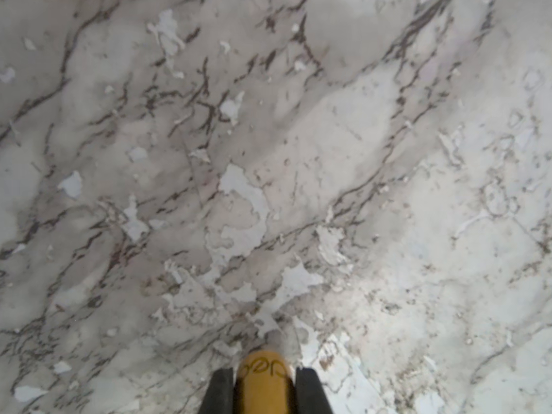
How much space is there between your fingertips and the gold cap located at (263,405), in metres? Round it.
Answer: Around 0.02 m
